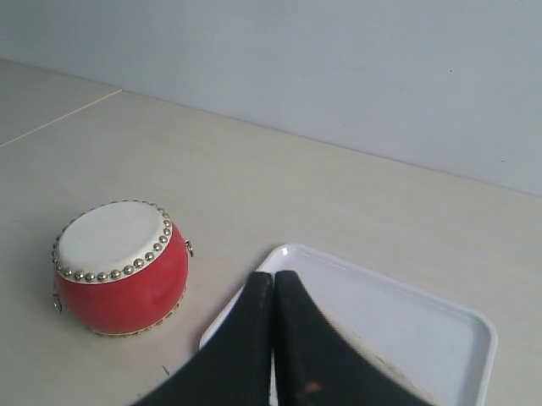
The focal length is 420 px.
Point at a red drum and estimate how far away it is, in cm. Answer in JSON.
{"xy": [121, 255], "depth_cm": 41.1}
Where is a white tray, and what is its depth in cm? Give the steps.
Pixel: (437, 340)
Edges: (307, 247), (489, 379)
Size in pixels = sqrt((489 - 307)^2 + (379 - 247)^2) = 225 px
Physical size: about 23.7 cm
Distance = focal length * physical size / size in pixels = 420 * 23.7 / 225 = 44.2 cm
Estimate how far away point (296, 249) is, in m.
0.543
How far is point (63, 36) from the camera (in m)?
1.052
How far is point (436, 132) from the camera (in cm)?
63.6
